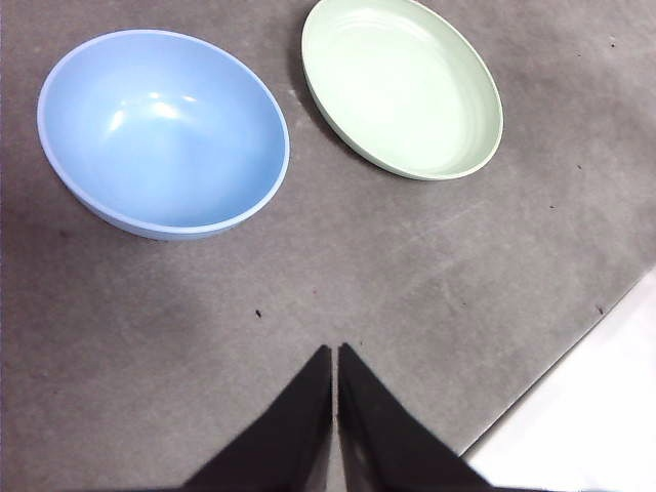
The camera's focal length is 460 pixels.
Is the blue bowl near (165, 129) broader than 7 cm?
Yes.
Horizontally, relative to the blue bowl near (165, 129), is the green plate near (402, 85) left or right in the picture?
Right.
